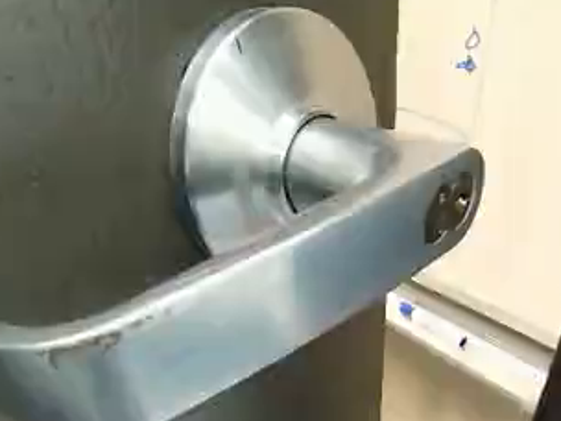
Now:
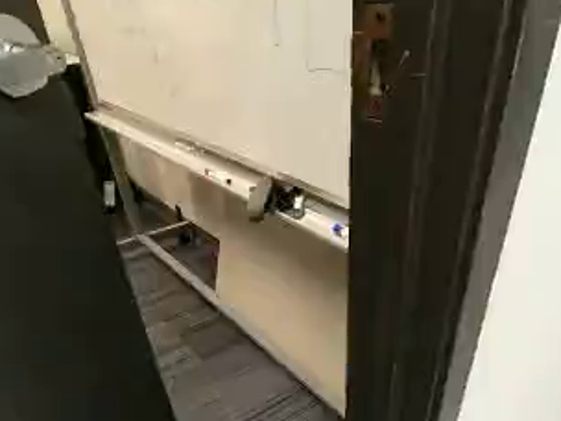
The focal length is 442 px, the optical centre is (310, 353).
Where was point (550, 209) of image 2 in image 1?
out of view
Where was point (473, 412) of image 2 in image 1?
out of view
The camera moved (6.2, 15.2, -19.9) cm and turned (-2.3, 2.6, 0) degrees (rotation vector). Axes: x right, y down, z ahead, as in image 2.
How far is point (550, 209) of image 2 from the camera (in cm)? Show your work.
In image 1: out of view, so can't triangulate
Depth: about 37.8 cm
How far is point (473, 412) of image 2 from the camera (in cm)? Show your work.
In image 1: out of view, so can't triangulate
Depth: about 50.9 cm
